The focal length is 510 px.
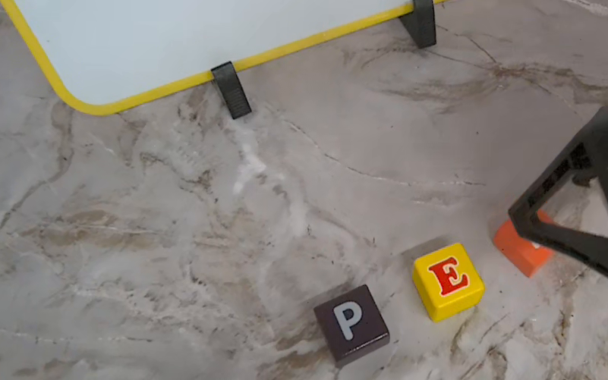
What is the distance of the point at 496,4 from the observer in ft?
1.251

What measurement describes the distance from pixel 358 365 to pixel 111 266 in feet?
0.473

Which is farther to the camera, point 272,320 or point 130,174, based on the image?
point 130,174

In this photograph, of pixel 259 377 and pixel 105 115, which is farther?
pixel 105 115

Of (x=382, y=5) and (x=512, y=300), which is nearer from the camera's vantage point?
(x=512, y=300)

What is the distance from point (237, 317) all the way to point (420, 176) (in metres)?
0.131

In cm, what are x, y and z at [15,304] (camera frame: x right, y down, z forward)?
(-14.4, 5.8, 29.9)

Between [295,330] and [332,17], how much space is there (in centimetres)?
19.1

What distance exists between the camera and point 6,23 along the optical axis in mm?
410

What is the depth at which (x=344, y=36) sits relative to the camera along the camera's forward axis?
37.7cm

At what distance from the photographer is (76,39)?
31.8cm

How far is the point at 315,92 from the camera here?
35.4 centimetres

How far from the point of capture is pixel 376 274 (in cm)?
28.0

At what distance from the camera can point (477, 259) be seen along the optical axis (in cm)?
27.7

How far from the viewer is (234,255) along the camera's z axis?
11.74 inches

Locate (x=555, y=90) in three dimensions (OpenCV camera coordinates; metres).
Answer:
(0.174, -0.065, 0.334)

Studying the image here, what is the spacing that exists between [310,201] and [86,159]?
0.135 meters

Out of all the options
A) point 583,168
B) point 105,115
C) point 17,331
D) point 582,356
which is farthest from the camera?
point 105,115

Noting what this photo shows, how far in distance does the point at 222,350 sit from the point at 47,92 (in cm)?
20.4

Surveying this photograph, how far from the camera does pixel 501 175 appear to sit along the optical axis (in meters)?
0.304

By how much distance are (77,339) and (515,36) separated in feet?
1.081

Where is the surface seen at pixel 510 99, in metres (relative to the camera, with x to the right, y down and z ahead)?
(0.141, -0.057, 0.334)

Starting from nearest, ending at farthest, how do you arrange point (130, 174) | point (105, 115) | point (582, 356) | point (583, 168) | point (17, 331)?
point (583, 168), point (582, 356), point (17, 331), point (130, 174), point (105, 115)
